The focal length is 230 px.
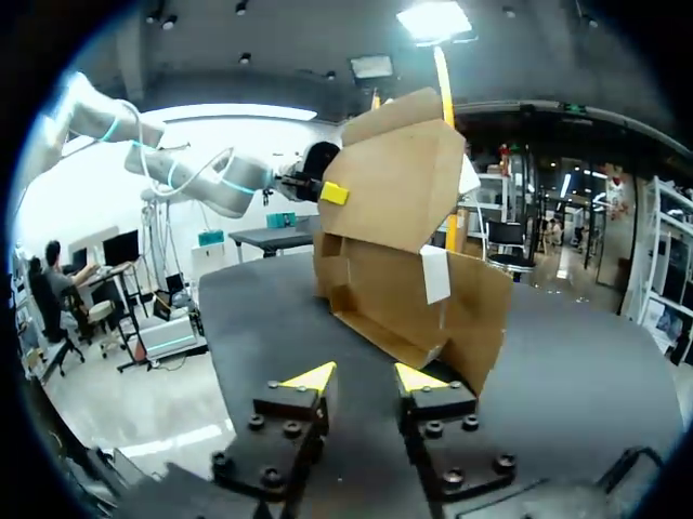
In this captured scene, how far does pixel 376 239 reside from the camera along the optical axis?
0.240m

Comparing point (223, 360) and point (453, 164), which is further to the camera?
point (223, 360)

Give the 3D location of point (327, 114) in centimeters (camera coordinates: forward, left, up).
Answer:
(306.4, 58.8, 276.7)

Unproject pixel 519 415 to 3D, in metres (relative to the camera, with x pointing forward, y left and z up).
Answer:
(0.156, -0.158, -0.139)

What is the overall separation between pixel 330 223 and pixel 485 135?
3496mm

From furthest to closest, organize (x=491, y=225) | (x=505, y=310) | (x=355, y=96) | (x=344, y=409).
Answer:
(x=355, y=96) > (x=491, y=225) > (x=344, y=409) > (x=505, y=310)

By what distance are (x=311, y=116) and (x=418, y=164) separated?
3.518m

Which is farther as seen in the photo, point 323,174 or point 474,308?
point 323,174

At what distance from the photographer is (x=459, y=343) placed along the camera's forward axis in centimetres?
22.4

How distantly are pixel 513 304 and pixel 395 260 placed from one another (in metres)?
0.324

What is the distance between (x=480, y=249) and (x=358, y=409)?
8.763 feet

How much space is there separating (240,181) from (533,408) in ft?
2.118

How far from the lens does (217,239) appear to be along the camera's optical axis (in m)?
2.316

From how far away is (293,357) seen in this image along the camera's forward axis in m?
0.270

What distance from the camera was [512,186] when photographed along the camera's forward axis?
2197mm

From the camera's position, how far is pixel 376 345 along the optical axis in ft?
0.982

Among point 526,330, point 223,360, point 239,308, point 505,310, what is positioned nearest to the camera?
point 505,310

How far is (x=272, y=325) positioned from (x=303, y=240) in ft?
3.866

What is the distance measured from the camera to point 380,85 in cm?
95.5

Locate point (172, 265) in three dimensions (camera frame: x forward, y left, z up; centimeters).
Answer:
(211.1, 238.4, 15.9)

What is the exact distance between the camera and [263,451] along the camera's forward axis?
47mm

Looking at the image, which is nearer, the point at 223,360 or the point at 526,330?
the point at 223,360

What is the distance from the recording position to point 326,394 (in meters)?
0.087
